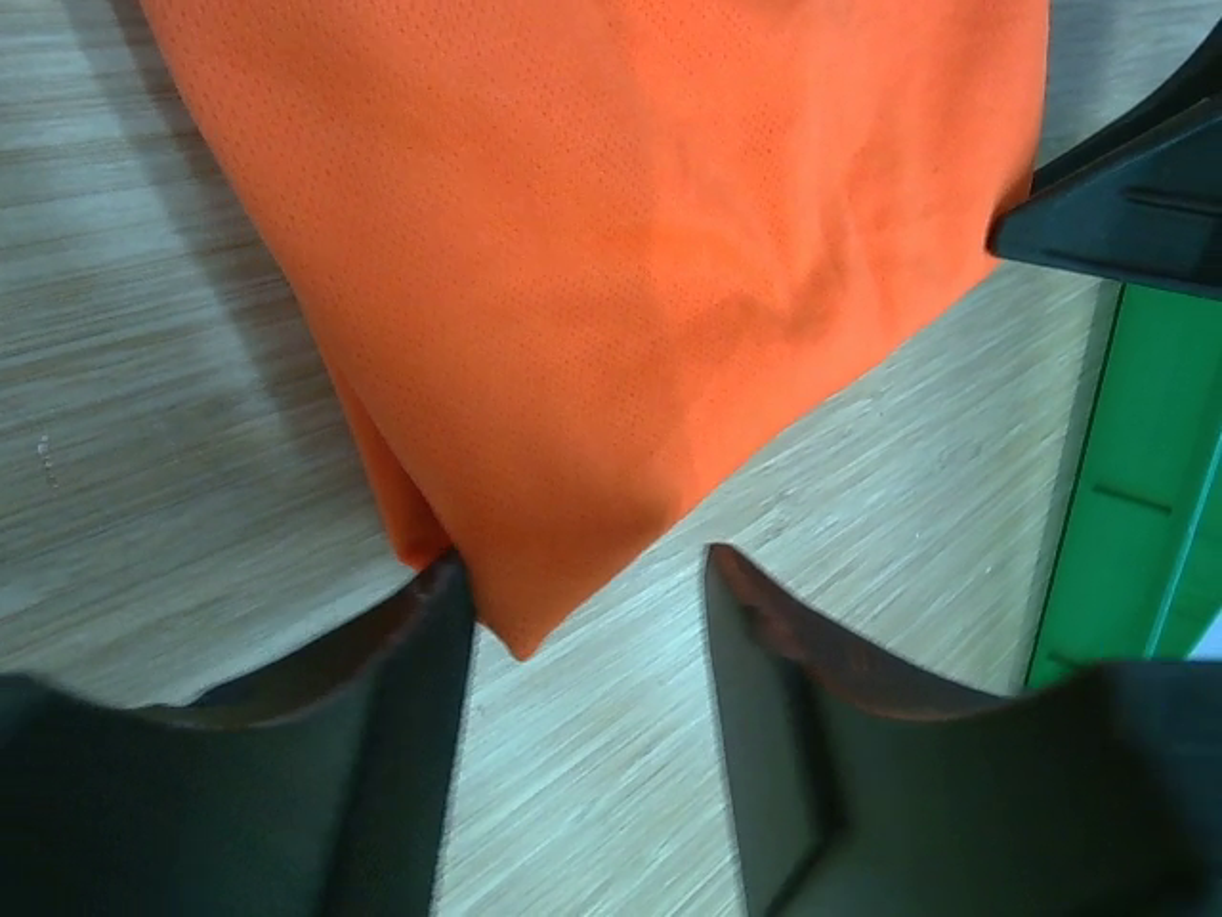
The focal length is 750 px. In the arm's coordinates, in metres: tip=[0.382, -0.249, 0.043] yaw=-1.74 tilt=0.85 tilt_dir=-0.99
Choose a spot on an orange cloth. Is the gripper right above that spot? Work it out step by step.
Orange cloth: at (587, 239)
Where the gripper would land: (594, 553)
Error right in the picture ≈ 0.006 m
Error up in the picture ≈ 0.060 m
Picture right, in the arm's axes = (cos(yaw), sin(yaw)) = (cos(-1.74), sin(-1.74)) = (-0.168, -0.986)
Picture up, in the arm's axes = (-sin(yaw), cos(yaw)) = (0.986, -0.168)
Move = error right × picture right + error up × picture up = 0.006 × (-0.168, -0.986) + 0.060 × (0.986, -0.168) = (0.058, -0.016) m
Target = tip + move = (0.382, -0.249) + (0.058, -0.016) = (0.440, -0.265) m
Distance to move = √(0.058² + (-0.016)²) = 0.060 m
Lined up (within 0.02 m)? 0.060 ≥ 0.02, so no
